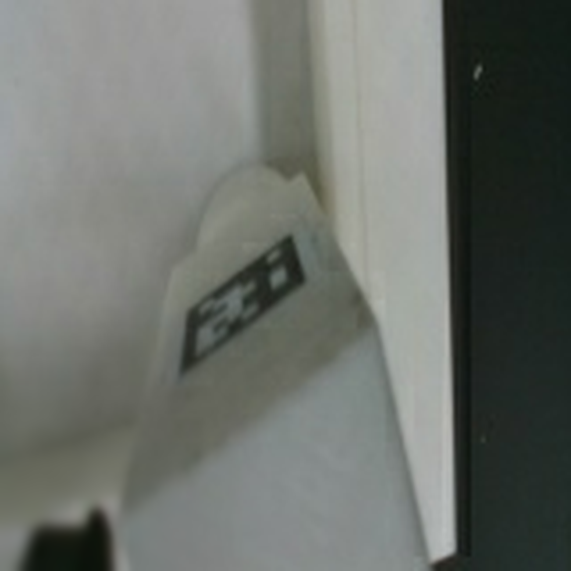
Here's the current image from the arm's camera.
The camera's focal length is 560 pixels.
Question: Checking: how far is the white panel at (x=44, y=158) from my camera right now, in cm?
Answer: approximately 14.6 centimeters

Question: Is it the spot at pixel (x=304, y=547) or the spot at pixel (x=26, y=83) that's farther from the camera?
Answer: the spot at pixel (x=26, y=83)

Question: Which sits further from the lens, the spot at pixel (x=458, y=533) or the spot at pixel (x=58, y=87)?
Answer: the spot at pixel (x=458, y=533)

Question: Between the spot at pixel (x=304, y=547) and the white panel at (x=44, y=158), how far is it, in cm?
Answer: approximately 10.8 centimeters

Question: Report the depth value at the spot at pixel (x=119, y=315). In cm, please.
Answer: approximately 15.4 centimeters

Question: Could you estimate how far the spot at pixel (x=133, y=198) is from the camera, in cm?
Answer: approximately 15.0 centimeters

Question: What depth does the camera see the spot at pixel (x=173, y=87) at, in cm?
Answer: approximately 14.7 centimeters

